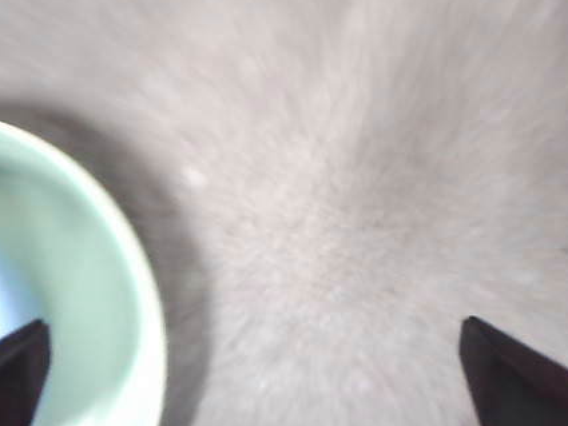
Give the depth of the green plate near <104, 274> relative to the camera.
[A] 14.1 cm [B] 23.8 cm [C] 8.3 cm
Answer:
B
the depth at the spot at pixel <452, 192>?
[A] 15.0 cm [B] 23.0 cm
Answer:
B
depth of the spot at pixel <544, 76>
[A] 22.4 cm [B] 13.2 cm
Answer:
A
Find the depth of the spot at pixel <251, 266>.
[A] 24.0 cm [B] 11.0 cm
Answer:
A
